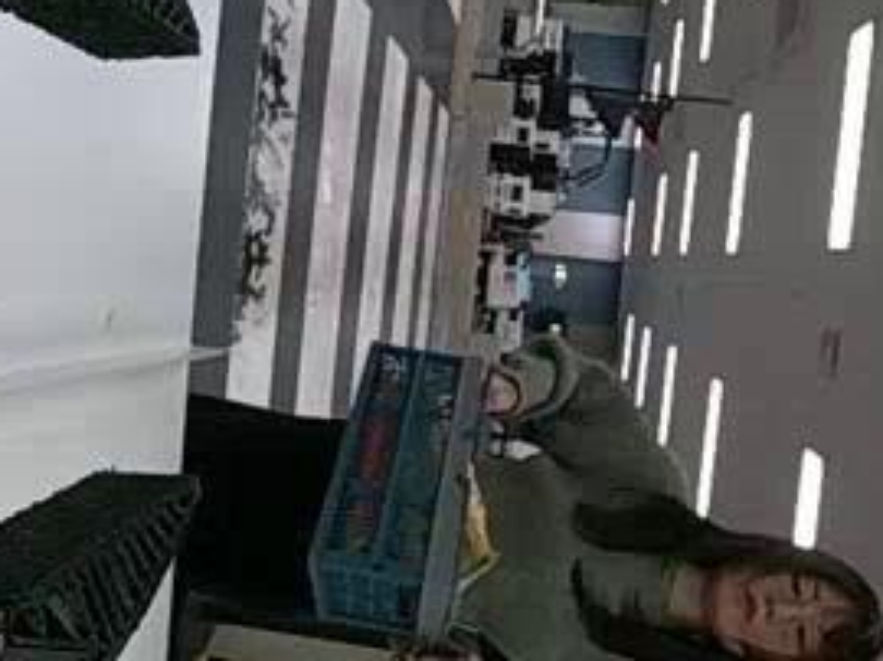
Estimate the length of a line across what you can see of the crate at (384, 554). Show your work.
Physical size ≈ 15.4 cm
Edge pixels: (334, 479), (467, 502)
Size in pixels = √((467 − 334)² + (502 − 479)²) = 135 px
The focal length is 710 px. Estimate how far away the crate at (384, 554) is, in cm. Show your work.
Depth = focal length × physical size / size in pixels = 710 × 15.4 / 135 = 81.0 cm
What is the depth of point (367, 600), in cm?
77.6
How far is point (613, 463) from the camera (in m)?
1.090
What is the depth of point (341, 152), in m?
3.532
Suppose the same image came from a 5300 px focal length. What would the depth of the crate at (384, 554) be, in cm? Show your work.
Depth = focal length × physical size / size in pixels = 5300 × 15.4 / 135 = 604.6 cm
